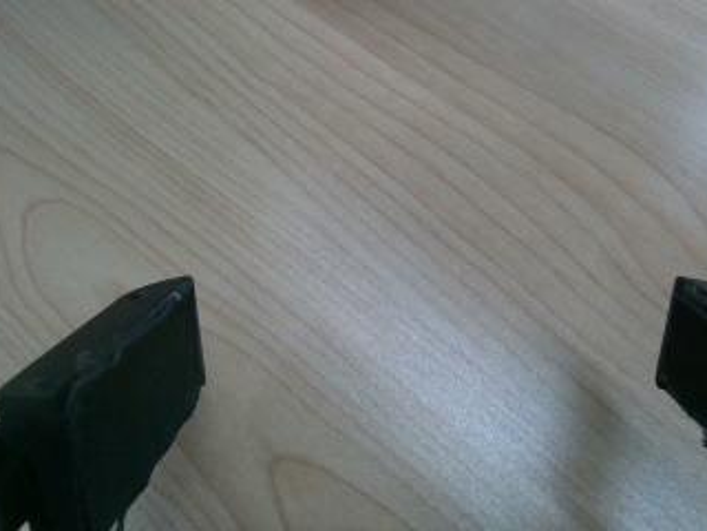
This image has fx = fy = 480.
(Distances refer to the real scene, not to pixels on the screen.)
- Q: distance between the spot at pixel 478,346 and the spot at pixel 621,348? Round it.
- 3 cm
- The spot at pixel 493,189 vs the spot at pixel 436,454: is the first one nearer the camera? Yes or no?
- No
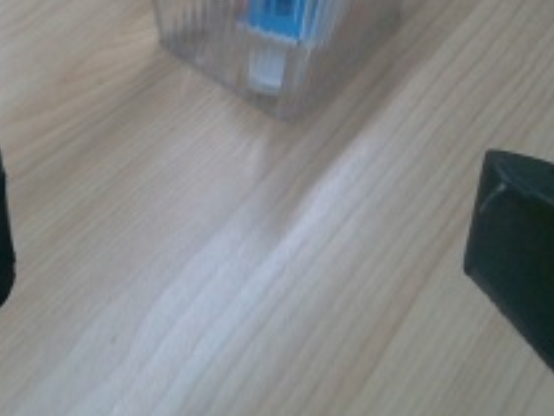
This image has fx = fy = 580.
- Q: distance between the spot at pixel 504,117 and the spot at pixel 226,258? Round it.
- 14 cm
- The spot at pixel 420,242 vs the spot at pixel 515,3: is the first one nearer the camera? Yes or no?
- Yes
